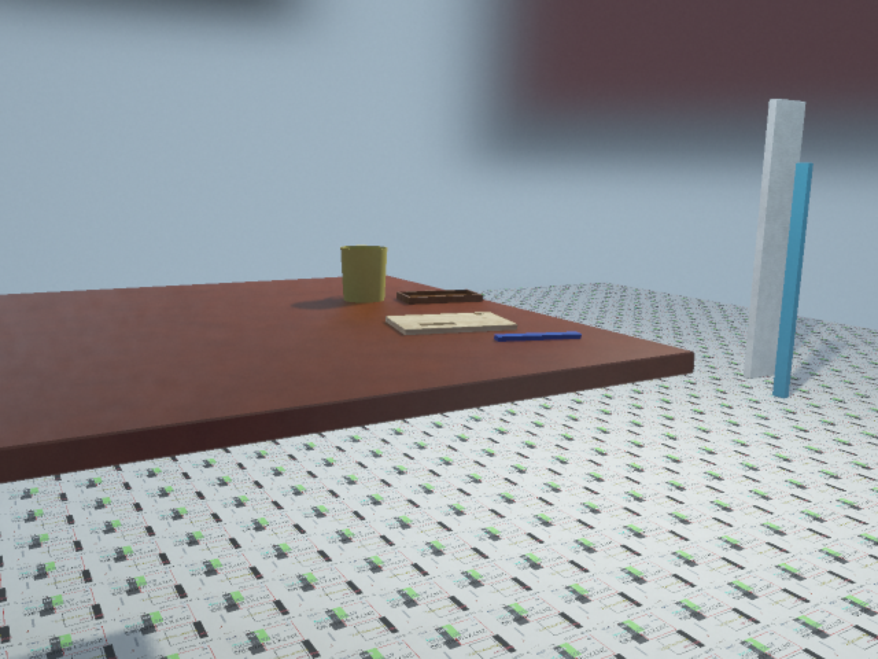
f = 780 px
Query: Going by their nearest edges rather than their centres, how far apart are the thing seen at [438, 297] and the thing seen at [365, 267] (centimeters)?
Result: 2.3
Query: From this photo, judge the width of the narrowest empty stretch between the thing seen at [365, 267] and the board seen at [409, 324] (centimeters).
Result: 18.2
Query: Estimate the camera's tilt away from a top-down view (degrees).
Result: 79
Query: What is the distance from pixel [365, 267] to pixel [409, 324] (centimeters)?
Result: 26.1
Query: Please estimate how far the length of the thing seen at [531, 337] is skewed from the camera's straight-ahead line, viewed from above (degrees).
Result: 75
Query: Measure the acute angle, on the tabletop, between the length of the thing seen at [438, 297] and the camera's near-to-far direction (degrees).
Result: 69
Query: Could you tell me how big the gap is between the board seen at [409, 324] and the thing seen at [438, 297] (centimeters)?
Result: 14.6
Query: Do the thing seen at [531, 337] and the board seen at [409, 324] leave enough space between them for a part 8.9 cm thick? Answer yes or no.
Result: No.
